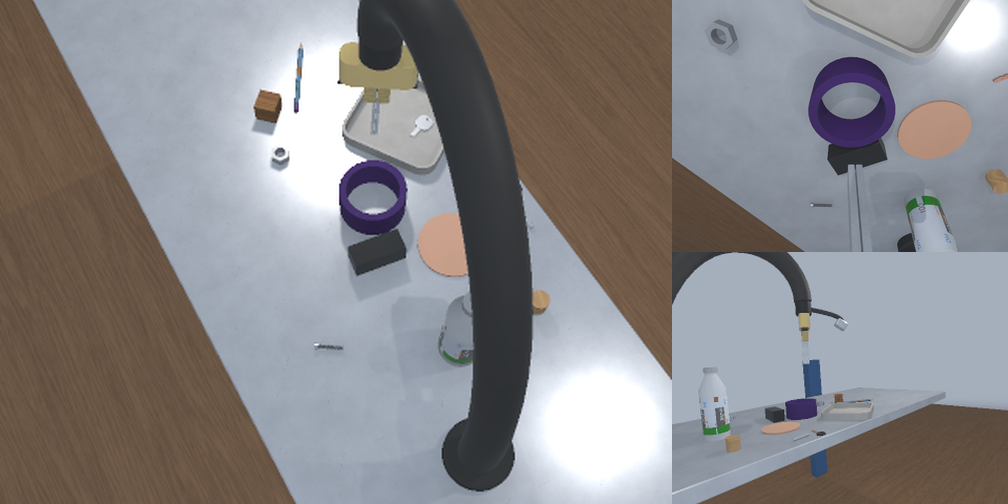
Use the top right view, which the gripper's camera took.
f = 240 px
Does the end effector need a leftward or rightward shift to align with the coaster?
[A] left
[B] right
B
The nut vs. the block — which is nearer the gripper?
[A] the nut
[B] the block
B
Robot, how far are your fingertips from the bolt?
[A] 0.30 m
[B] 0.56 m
A
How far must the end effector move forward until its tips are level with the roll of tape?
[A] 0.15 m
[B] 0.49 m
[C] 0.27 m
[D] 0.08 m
A
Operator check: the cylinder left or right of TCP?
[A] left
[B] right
B
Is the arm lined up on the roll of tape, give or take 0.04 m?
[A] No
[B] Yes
A
